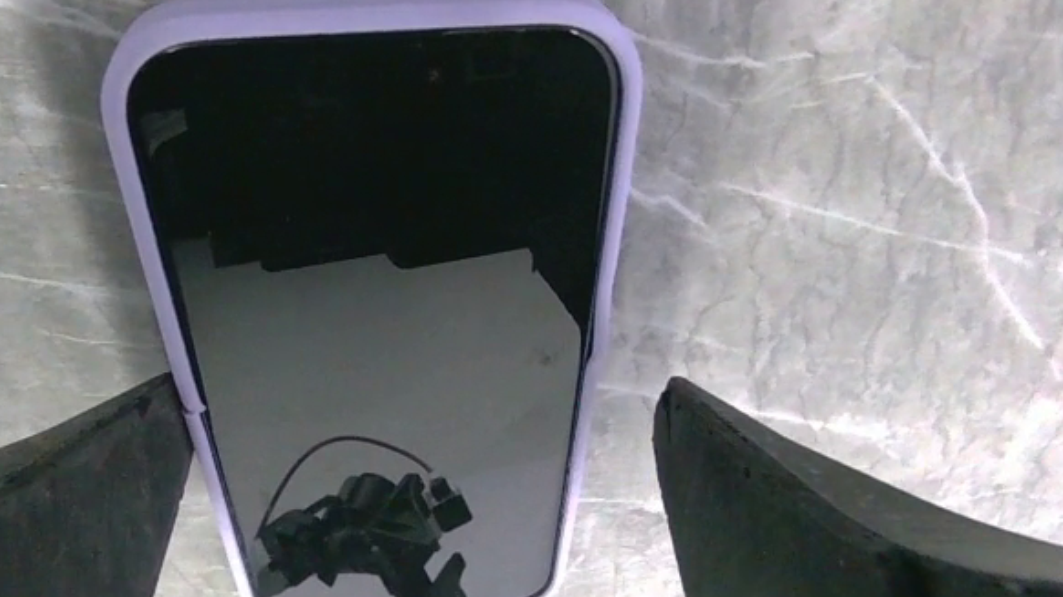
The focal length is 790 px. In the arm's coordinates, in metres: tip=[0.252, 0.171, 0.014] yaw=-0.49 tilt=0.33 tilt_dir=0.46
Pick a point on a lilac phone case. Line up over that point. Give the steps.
Lilac phone case: at (497, 4)
Where the gripper would land: (422, 385)
Offset right in the picture: about 0.011 m
Offset up in the picture: about 0.071 m
Picture right, in the arm's axes = (cos(yaw), sin(yaw)) = (cos(-0.49), sin(-0.49)) = (0.882, -0.471)
Picture up, in the arm's axes = (-sin(yaw), cos(yaw)) = (0.471, 0.882)
Move = offset right * picture right + offset up * picture up = 0.011 * (0.882, -0.471) + 0.071 * (0.471, 0.882) = (0.043, 0.057) m
New position = tip + move = (0.252, 0.171) + (0.043, 0.057) = (0.295, 0.228) m
Distance to move = sqrt(0.043^2 + 0.057^2) = 0.071 m
Lined up before moving (within 0.02 m)? 0.071 >= 0.02, so no
